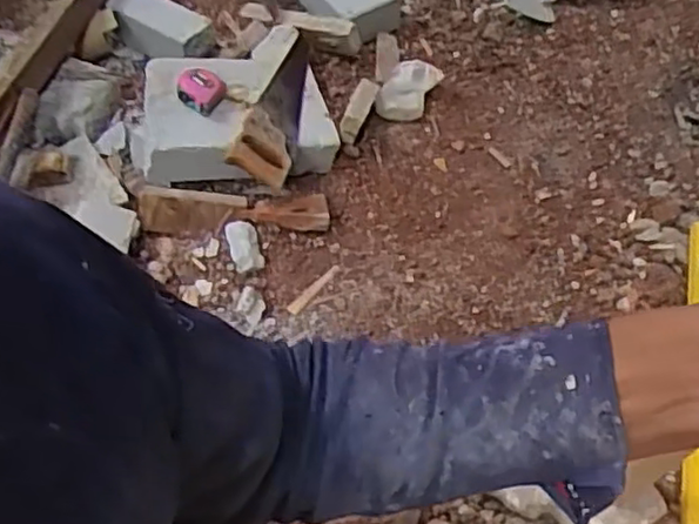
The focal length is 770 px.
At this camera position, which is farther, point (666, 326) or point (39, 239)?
point (666, 326)

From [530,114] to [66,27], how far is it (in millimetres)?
779

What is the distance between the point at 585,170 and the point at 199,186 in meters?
0.630

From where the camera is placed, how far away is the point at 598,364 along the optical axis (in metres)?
0.347

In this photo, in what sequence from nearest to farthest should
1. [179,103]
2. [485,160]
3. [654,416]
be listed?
1. [654,416]
2. [179,103]
3. [485,160]

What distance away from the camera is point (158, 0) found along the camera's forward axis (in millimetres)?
1280

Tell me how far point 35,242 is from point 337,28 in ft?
3.687

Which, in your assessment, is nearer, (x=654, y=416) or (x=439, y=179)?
(x=654, y=416)

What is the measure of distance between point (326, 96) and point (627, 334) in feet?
3.290

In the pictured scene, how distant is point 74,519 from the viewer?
22.8 centimetres

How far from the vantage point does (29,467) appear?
21.6 cm

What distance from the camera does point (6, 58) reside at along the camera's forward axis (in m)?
1.191

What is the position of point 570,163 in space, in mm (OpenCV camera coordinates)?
(367, -163, 1271)

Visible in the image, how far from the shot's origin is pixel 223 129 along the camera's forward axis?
1.118 metres

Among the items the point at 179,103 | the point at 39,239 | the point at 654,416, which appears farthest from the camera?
the point at 179,103

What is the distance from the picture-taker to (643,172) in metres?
1.261

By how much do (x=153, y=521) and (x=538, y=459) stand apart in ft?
0.618

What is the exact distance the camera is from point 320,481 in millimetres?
402

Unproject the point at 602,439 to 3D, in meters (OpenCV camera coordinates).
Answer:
(0.114, 0.080, 0.345)

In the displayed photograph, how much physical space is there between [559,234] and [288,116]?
1.501 feet

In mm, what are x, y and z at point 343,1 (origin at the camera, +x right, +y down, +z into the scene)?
(-10, -462, 1360)

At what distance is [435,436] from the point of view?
375 mm
